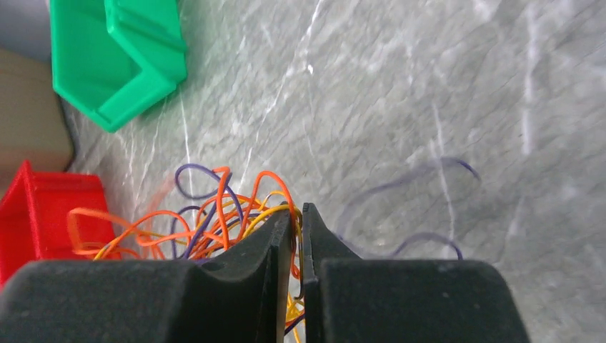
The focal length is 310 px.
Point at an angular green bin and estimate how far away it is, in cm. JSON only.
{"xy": [97, 30], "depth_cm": 36.0}
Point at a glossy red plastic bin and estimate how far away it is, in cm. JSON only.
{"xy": [45, 194], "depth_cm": 33.9}
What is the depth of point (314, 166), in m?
0.23
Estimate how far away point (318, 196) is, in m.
0.23
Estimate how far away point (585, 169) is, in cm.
15.2
